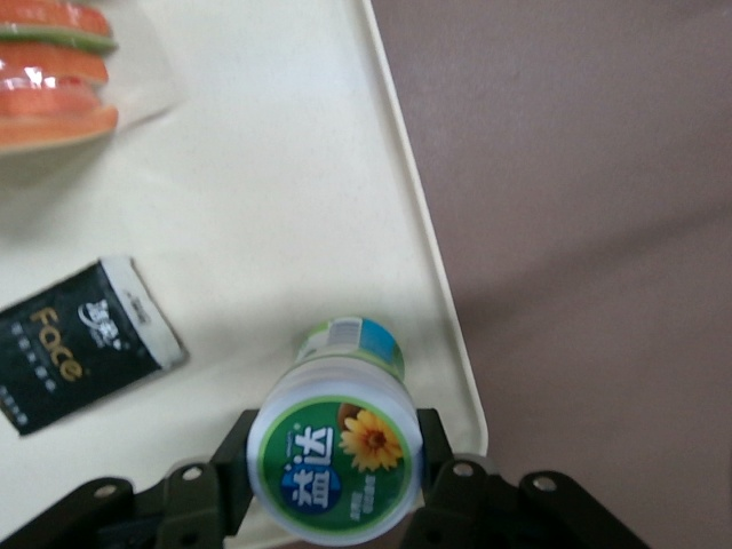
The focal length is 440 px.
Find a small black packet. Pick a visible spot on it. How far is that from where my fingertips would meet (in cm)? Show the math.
Where the fingertips would meet: at (343, 426), depth ~ 15.5 cm
Small black packet: at (93, 334), depth ~ 18.1 cm
Forward = object depth - fingertip depth = 18.1 - 15.5 = 2.6 cm
Right of the fingertips ~ -10.6 cm
Down from the fingertips ~ -2.9 cm
Total distance = sqrt(forward**2 + right**2 + down**2) = sqrt(2.6**2 + (-10.6)**2 + (-2.9)**2) = 11.3 cm
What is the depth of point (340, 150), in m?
0.197
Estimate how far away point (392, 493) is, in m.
0.132
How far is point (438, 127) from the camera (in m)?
0.197
